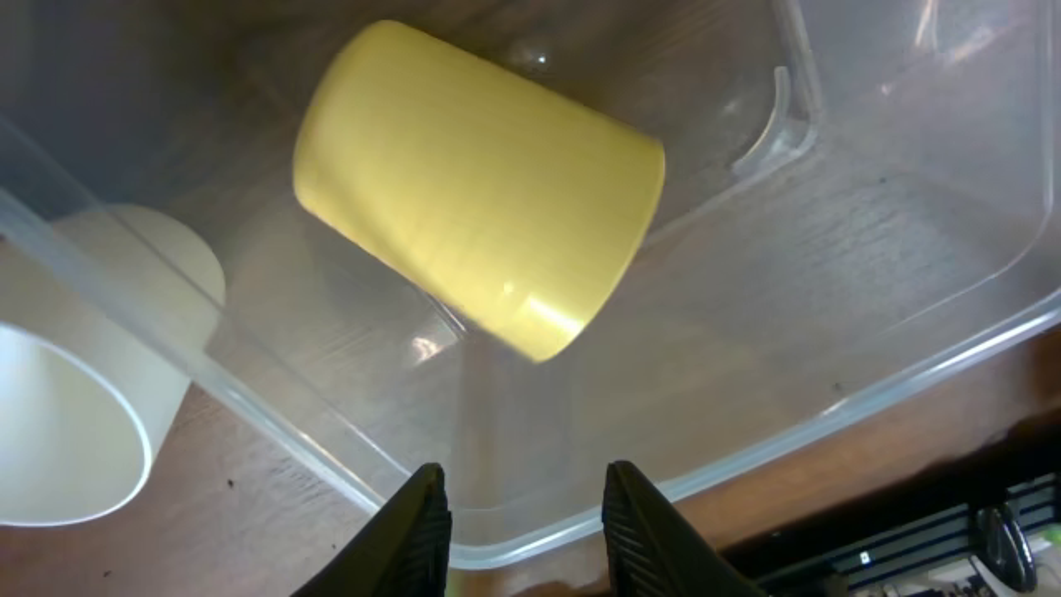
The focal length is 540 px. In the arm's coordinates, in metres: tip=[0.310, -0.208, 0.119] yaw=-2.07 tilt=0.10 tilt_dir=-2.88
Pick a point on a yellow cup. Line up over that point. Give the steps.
Yellow cup: pixel (484, 183)
Where the gripper would land: (517, 346)
Gap right in the picture ≈ -0.007 m
Gap up in the picture ≈ 0.038 m
Picture right, in the arm's axes = (cos(yaw), sin(yaw)) = (cos(-2.07), sin(-2.07)) = (-0.479, -0.878)
Picture up, in the arm's axes = (-sin(yaw), cos(yaw)) = (0.878, -0.479)
Move = gap right · picture right + gap up · picture up = -0.007 · (-0.479, -0.878) + 0.038 · (0.878, -0.479) = (0.037, -0.012) m
Target = tip + move = (0.310, -0.208) + (0.037, -0.012) = (0.347, -0.220) m
Distance to move = √(0.037² + (-0.012)²) = 0.039 m
Already lined up (within 0.02 m)? 0.039 ≥ 0.02, so no
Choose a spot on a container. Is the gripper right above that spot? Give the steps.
Container: pixel (846, 267)
Where the gripper would land: (517, 346)
Gap right in the picture ≈ 0.144 m
Gap up in the picture ≈ -0.026 m (as if seen from straight overhead; perspective puts the point's pixel above the landing spot)
Picture right, in the arm's axes = (cos(yaw), sin(yaw)) = (cos(-2.07), sin(-2.07)) = (-0.479, -0.878)
Picture up, in the arm's axes = (-sin(yaw), cos(yaw)) = (0.878, -0.479)
Move = gap right · picture right + gap up · picture up = 0.144 · (-0.479, -0.878) + (-0.026) · (0.878, -0.479) = (-0.092, -0.114) m
Target = tip + move = (0.310, -0.208) + (-0.092, -0.114) = (0.218, -0.322) m
Distance to move = √((-0.092)² + (-0.114)²) = 0.146 m
Lined up (within 0.02 m)? 0.146 ≥ 0.02, so no
